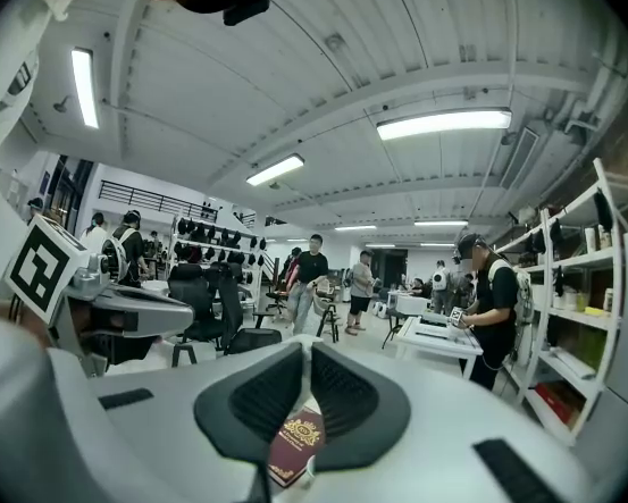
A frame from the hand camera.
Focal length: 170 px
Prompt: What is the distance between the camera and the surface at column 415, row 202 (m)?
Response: 3.460m

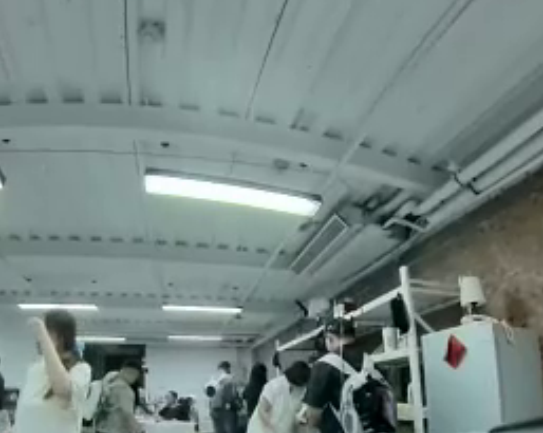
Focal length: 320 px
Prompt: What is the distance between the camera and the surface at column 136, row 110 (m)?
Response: 1.973m

